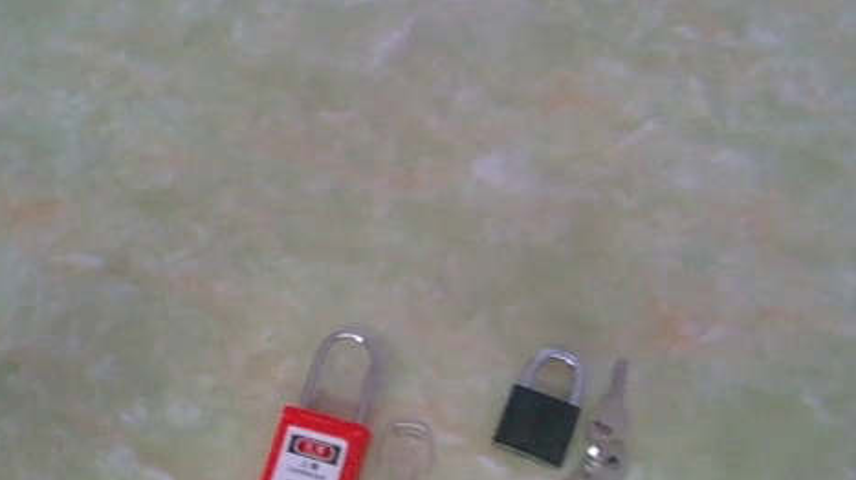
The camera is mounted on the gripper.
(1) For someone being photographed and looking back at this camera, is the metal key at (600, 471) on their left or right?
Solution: left
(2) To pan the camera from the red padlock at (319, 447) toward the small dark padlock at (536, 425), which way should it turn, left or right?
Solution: right
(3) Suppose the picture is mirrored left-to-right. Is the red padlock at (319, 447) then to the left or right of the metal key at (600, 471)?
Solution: right
